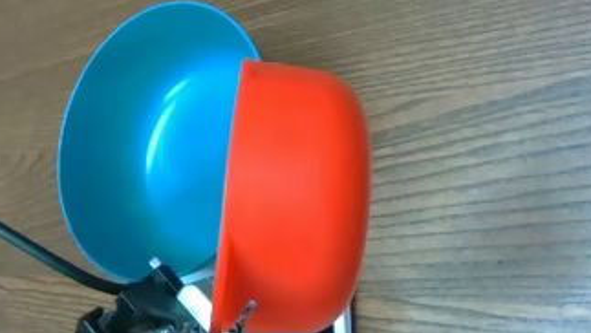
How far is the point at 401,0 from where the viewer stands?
0.390 meters

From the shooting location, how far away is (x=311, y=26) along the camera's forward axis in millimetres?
421

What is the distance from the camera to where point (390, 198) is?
37.0 centimetres

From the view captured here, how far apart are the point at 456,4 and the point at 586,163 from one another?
120 millimetres

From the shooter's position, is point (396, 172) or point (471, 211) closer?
point (471, 211)

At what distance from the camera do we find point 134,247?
37.1cm

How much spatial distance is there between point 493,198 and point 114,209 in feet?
0.771

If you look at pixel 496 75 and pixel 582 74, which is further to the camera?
pixel 496 75

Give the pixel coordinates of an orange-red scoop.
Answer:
(293, 196)

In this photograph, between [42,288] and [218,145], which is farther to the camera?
[42,288]

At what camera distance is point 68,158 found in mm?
379

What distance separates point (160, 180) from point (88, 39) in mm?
213

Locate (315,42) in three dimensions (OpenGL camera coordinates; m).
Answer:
(0.013, 0.086, -0.417)

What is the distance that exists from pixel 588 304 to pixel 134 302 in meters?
0.221

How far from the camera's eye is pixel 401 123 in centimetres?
37.5

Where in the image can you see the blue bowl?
[138, 138]

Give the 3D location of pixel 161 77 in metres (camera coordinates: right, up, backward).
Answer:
(-0.093, 0.062, -0.404)

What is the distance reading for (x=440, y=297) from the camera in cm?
34.5

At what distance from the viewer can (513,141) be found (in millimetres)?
341
